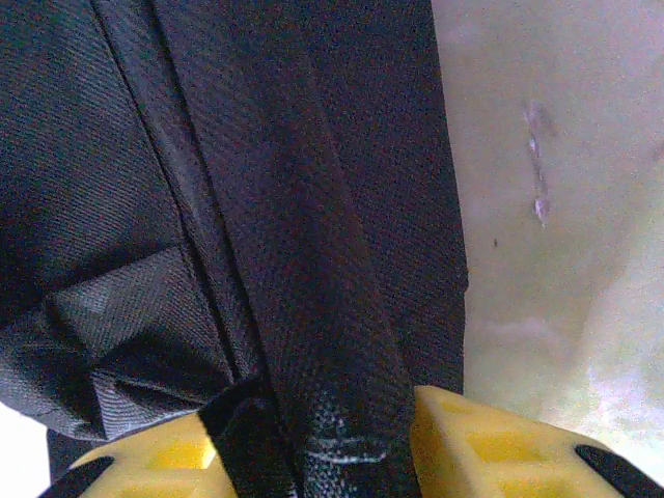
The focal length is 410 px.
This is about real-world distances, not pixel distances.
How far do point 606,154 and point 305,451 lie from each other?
88 millimetres

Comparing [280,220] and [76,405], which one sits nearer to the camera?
[280,220]

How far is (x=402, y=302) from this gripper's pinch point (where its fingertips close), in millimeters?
30

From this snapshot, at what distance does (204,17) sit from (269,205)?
0.127ft

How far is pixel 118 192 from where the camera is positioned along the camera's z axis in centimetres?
13.9

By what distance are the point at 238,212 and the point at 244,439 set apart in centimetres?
4.2

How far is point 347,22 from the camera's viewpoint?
4.06 inches

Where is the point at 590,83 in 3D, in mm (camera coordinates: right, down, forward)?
(55, -36, 86)

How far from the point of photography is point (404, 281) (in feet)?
0.346

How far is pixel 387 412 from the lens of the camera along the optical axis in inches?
2.91

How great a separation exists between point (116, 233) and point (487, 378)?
0.129 meters

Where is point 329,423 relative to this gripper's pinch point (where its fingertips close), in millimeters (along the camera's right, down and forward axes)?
(-3, -5, -19)

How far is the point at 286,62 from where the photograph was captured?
0.259ft

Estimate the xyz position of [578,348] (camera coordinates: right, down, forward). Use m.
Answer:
(0.058, 0.024, 0.096)

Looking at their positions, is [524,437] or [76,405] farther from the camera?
[76,405]

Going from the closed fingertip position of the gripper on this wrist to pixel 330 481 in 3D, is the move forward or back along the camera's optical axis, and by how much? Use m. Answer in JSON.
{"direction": "back", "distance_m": 0.019}

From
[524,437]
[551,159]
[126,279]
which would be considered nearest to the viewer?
[524,437]

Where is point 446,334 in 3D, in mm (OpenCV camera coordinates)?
(30, 23, 110)

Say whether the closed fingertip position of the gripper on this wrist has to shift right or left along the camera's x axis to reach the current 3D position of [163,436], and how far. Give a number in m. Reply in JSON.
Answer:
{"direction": "left", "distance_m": 0.032}

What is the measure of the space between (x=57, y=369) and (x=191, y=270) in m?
0.070

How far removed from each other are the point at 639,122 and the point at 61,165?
0.562 ft

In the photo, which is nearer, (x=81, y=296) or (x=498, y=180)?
(x=498, y=180)

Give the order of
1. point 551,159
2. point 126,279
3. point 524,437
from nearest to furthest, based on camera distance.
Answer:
point 524,437 < point 551,159 < point 126,279

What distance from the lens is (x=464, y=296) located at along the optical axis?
0.372 feet

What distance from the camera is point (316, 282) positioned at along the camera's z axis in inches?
2.95

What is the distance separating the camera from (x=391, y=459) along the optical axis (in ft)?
0.241

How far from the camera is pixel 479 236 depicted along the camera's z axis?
0.108 meters
